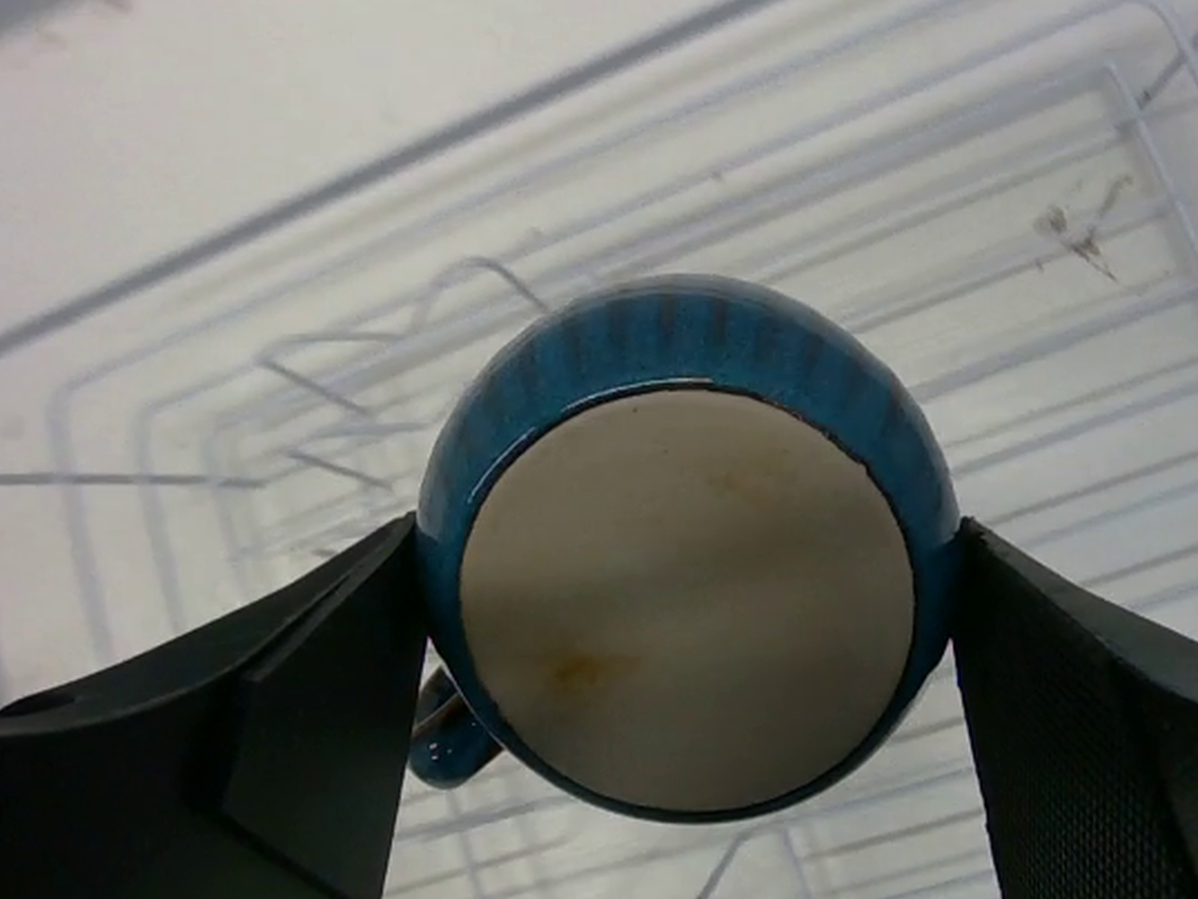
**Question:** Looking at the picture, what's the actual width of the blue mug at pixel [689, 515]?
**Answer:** 7.4 centimeters

